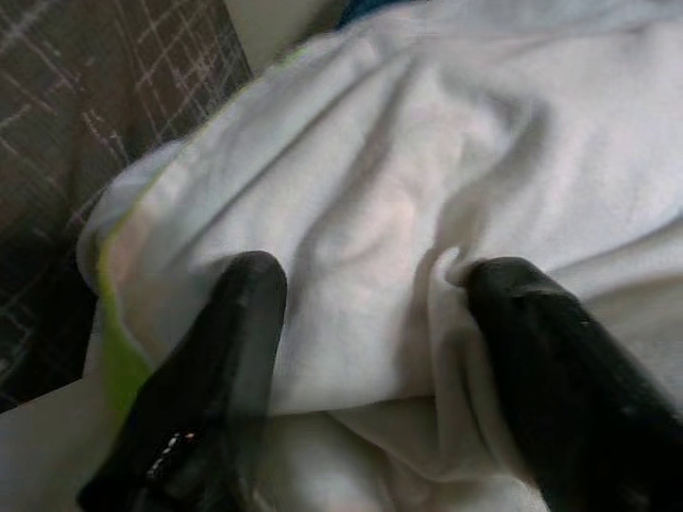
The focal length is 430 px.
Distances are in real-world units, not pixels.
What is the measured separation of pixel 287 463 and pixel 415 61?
114 mm

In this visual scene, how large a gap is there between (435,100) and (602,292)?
6.4cm

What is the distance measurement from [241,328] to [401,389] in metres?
0.038

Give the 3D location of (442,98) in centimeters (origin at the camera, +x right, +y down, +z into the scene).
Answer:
(2.8, -4.2, 11.9)

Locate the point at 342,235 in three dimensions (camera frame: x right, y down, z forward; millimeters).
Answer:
(0, -4, 103)

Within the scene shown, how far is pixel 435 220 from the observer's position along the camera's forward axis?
0.352ft

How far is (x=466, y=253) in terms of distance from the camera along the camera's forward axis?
0.102 metres

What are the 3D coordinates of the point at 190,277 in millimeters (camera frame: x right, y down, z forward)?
(-39, 7, 111)

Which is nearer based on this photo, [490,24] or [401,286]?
[401,286]

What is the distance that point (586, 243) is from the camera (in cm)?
10.0

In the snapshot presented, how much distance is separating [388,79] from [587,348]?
3.82 inches

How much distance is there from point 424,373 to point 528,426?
0.078ft

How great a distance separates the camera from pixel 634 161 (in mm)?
101

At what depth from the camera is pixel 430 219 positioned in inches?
4.22

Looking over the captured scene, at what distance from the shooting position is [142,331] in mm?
105

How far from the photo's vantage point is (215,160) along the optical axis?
134mm

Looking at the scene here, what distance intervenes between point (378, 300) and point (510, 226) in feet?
0.121

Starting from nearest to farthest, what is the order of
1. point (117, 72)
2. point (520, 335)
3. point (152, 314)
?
point (520, 335)
point (152, 314)
point (117, 72)

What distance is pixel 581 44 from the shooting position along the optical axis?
12.1 cm

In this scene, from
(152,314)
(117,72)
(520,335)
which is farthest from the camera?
(117,72)

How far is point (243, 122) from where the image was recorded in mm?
143

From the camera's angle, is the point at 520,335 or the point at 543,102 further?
the point at 543,102
